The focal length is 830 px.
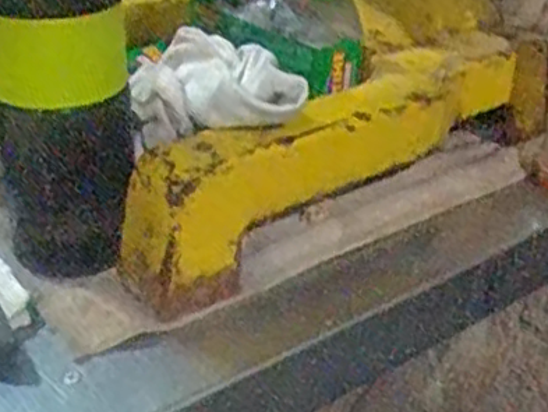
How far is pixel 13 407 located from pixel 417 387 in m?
0.612

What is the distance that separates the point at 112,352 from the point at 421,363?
0.544 metres

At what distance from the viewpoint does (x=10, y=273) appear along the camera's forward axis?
46.3cm

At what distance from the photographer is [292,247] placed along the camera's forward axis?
0.505 m

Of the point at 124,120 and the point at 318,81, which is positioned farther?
the point at 318,81

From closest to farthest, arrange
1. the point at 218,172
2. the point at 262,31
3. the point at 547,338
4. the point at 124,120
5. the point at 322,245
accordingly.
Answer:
1. the point at 218,172
2. the point at 124,120
3. the point at 322,245
4. the point at 262,31
5. the point at 547,338

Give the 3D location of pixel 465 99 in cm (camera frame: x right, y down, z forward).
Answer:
(13.7, -7.6, 59.2)

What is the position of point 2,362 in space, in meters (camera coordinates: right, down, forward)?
(-0.133, 0.076, 0.402)

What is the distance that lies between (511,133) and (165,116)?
28.9cm

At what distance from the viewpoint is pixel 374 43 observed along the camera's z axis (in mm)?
572

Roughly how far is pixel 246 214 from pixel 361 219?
10.4 cm

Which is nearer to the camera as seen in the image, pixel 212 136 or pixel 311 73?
pixel 212 136

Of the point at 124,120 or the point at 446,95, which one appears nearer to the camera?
the point at 124,120

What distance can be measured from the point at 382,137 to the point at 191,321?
160 millimetres

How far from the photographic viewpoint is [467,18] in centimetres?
62.9

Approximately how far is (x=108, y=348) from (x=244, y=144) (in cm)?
12.8

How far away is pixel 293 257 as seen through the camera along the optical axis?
0.499 metres

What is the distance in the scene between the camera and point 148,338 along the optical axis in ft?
1.411

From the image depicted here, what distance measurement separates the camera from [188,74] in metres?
0.464

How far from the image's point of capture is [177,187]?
417 mm

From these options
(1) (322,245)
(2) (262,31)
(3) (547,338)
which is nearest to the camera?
(1) (322,245)

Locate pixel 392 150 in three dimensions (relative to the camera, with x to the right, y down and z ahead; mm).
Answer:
(73, -34, 509)

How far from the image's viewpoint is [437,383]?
89.5 cm
